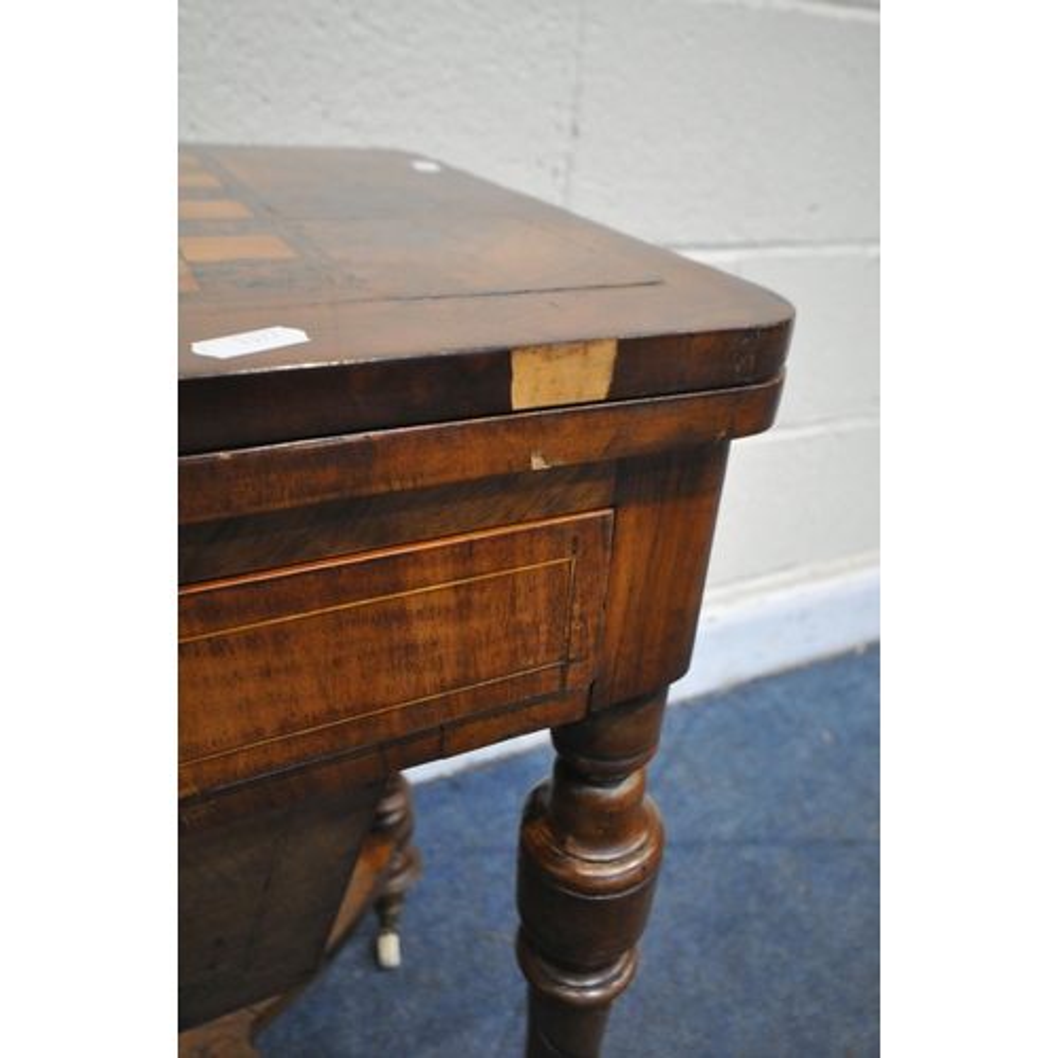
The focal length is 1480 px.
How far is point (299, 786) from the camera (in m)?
0.572
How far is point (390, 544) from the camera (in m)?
0.531
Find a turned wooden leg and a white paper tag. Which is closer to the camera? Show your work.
Turned wooden leg: pixel (398, 866), depth ≈ 108.9 cm
White paper tag: pixel (248, 341), depth ≈ 49.3 cm
Depths: 49.3 < 108.9
Closer to the camera: white paper tag
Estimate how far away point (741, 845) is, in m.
1.272
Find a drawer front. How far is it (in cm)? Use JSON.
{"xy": [384, 644], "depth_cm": 54.8}
